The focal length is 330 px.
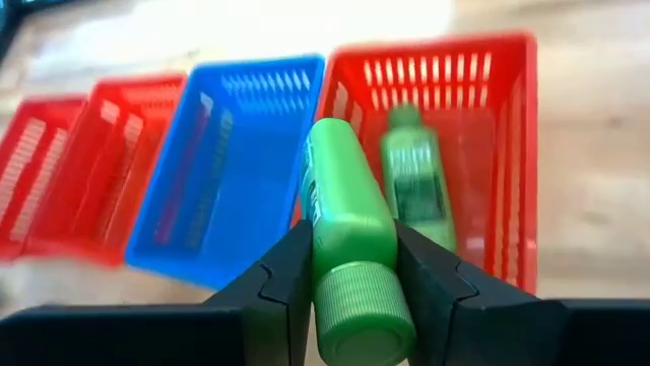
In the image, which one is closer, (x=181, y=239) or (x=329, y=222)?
(x=329, y=222)

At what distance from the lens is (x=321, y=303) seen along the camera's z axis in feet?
0.258

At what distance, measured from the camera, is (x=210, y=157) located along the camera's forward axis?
268 mm

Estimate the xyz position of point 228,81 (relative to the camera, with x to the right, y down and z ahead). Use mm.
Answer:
(-72, -76, 250)

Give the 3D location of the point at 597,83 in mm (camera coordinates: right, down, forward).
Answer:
(169, -61, 201)

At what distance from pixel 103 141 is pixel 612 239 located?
1.291 feet

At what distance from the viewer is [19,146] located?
1.127 feet

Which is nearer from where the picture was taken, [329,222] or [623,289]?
[329,222]

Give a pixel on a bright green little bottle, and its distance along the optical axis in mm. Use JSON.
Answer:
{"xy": [345, 203], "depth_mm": 93}

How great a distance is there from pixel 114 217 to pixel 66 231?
0.125 feet

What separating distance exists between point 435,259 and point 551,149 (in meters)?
0.172

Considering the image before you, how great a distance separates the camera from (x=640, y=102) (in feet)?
0.622

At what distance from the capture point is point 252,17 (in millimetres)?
343

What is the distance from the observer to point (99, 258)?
0.753ft

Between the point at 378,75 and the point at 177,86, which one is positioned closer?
the point at 378,75

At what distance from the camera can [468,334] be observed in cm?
5.5

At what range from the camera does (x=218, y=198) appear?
0.272m

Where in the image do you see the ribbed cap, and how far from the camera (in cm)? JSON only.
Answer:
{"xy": [363, 324], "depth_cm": 7.1}

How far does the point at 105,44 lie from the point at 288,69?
14.20 inches
